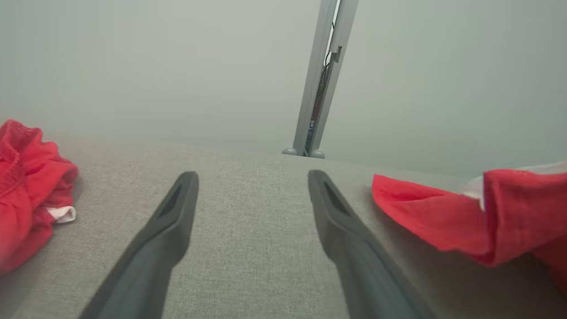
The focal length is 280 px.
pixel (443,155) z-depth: 29.0 inches
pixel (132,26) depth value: 22.2 inches
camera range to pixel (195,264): 8.5 inches
